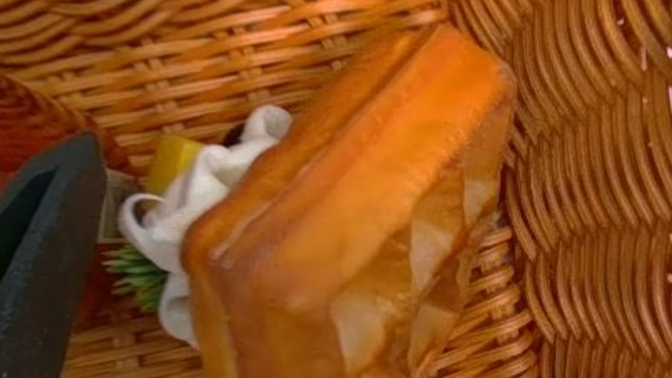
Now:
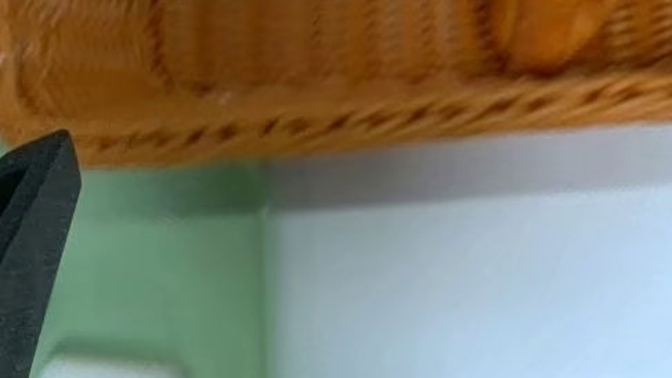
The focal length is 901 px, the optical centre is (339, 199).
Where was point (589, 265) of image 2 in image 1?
out of view
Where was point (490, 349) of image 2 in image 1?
out of view
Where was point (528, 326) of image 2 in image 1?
out of view
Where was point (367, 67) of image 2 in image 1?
out of view
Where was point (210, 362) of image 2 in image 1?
out of view
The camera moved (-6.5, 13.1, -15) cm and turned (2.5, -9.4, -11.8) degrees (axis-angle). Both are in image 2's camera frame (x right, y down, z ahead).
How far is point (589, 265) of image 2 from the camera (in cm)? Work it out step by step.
Same point in image 1: out of view, so can't triangulate
Depth ≈ 35.6 cm
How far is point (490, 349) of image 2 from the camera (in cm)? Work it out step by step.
Same point in image 1: out of view, so can't triangulate
Depth ≈ 35.8 cm
